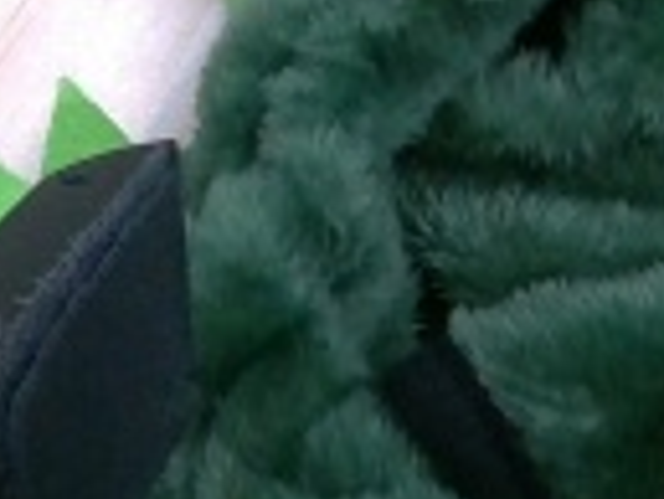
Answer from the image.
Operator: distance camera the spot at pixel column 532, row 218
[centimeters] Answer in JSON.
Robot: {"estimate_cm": 15.9}
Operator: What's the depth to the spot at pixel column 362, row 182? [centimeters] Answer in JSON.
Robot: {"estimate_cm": 14.7}
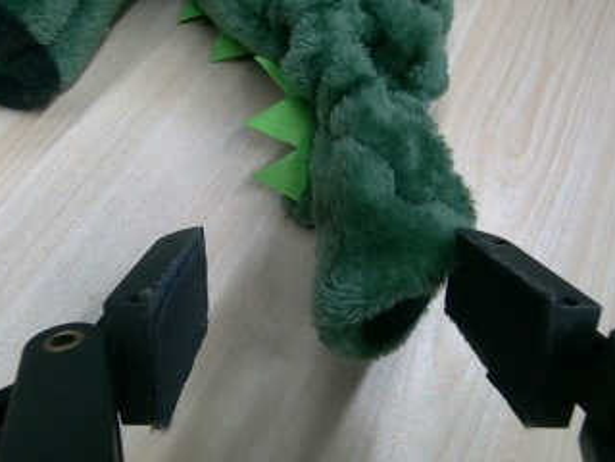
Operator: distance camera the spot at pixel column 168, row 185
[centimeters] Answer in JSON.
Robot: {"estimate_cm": 13.2}
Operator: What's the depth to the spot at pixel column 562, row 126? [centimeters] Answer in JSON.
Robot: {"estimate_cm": 17.8}
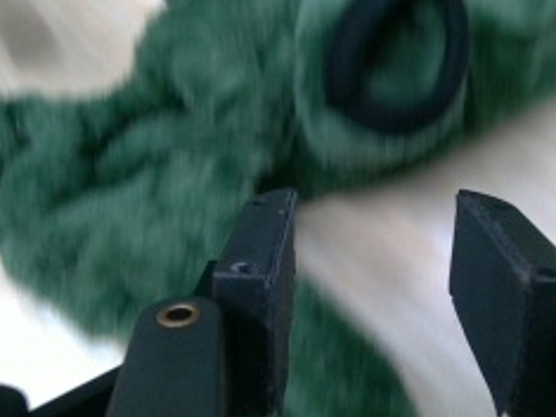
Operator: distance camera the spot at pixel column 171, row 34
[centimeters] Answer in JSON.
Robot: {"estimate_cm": 17.0}
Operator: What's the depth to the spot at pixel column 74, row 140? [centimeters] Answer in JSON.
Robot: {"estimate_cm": 18.0}
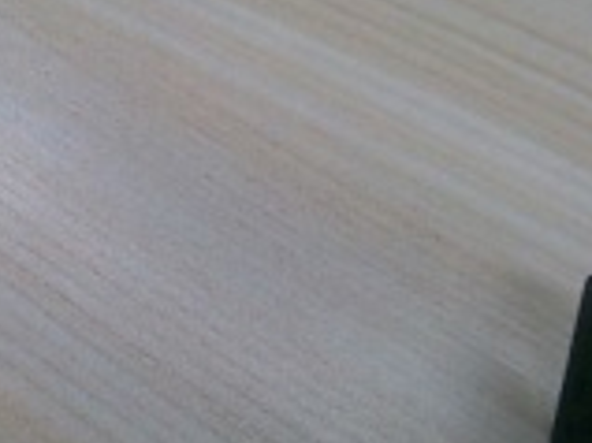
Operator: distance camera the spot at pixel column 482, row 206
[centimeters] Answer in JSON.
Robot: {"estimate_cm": 12.6}
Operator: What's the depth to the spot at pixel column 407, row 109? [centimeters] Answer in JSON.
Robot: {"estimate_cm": 13.1}
